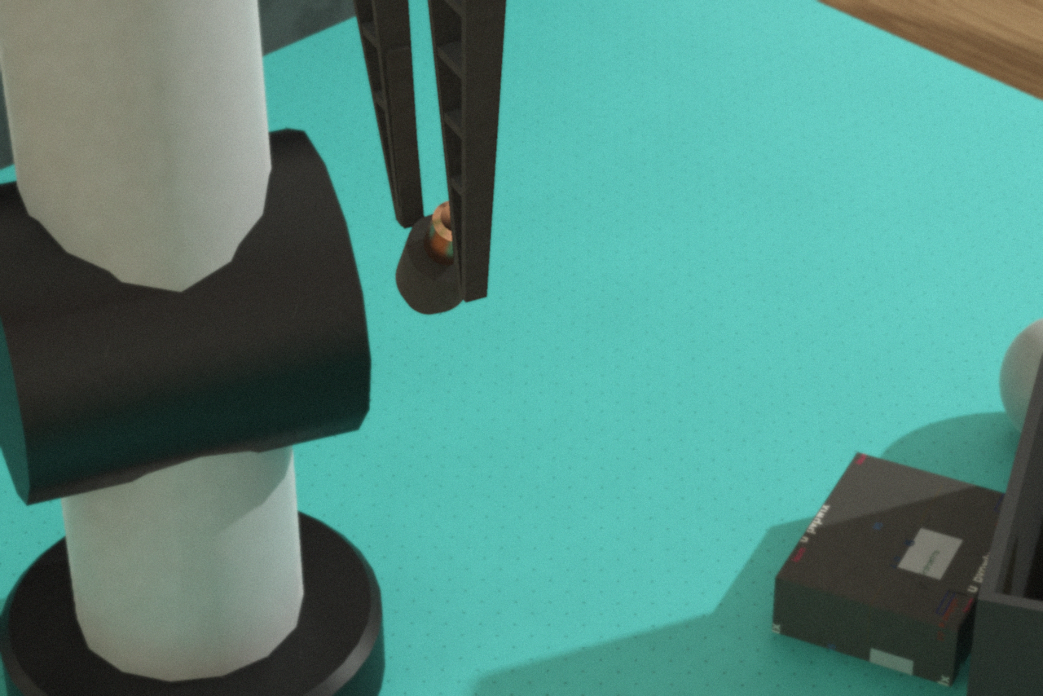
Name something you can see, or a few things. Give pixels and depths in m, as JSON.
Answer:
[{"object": "plug", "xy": [429, 265], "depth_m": 0.554}]

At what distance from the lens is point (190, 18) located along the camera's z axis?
81.9 centimetres

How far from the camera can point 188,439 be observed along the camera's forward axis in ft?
2.904

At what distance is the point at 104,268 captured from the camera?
0.859 m

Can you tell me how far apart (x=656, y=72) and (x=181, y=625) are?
54.0cm

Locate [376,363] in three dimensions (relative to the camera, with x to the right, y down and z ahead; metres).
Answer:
(-0.063, 0.007, 1.176)

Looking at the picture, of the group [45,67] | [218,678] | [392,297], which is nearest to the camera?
[45,67]

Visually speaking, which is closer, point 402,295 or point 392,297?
point 402,295

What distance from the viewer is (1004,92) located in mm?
1367

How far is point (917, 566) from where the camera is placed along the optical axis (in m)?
1.014

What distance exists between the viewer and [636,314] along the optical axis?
1206mm

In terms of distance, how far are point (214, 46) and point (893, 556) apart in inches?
13.70

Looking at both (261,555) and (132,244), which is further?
(261,555)

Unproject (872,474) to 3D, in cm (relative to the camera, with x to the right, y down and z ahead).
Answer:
(13.9, 5.0, 106.1)

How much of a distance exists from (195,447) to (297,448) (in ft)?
0.777

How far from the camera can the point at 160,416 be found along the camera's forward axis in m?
0.872

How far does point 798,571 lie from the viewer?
39.85 inches

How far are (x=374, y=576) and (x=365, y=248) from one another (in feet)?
0.917
